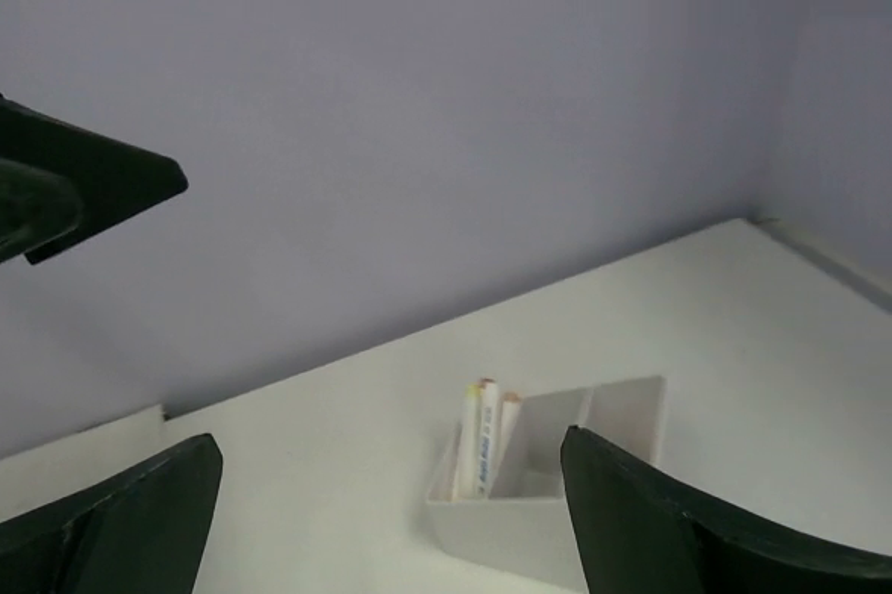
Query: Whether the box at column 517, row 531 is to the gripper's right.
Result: yes
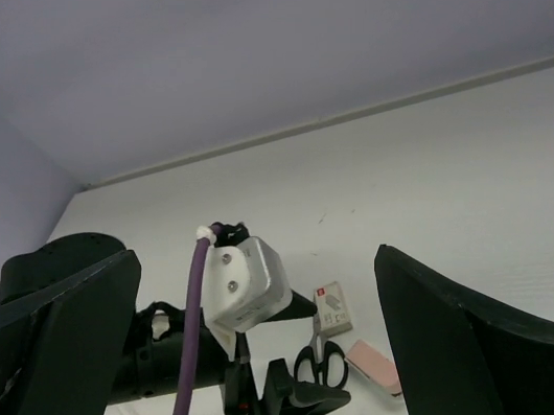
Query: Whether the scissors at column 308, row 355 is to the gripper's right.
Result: yes
